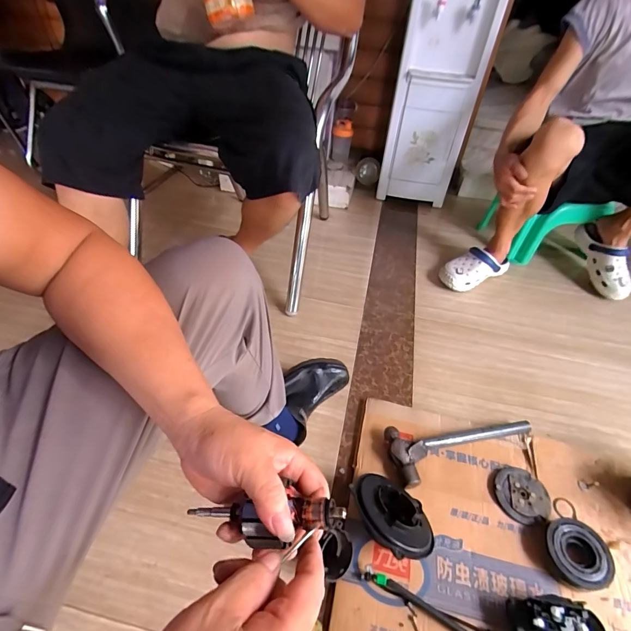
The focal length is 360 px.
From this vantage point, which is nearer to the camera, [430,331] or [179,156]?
[179,156]

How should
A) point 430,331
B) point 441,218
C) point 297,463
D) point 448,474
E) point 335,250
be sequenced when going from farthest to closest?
point 441,218, point 335,250, point 430,331, point 448,474, point 297,463

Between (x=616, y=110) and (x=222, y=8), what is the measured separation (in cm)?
117.7

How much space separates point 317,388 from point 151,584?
0.45 m

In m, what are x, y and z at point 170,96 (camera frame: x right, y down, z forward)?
(-0.321, -0.484, 0.804)

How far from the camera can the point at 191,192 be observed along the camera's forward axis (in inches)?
62.22

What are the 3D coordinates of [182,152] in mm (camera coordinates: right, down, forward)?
(-332, -405, 904)

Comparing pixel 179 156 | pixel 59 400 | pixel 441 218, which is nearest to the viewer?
pixel 59 400

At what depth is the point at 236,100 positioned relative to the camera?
0.79 m

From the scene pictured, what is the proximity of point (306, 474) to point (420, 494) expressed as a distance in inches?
19.18

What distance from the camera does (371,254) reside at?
133.1 centimetres

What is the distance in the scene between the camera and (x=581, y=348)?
1.03m

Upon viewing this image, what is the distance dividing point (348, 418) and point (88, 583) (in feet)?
1.80

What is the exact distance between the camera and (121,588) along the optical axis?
0.59 metres

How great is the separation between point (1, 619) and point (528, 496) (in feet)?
2.58

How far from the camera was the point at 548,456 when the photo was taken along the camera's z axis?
777 millimetres

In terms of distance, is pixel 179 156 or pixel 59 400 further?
pixel 179 156

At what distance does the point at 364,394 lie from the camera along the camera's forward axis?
88.1 cm

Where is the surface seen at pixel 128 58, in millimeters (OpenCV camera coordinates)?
(-426, -586, 826)

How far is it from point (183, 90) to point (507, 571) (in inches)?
44.33

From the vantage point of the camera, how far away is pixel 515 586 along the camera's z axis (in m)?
0.61

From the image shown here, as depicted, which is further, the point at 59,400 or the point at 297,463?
the point at 59,400

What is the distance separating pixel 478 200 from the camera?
166.7 centimetres
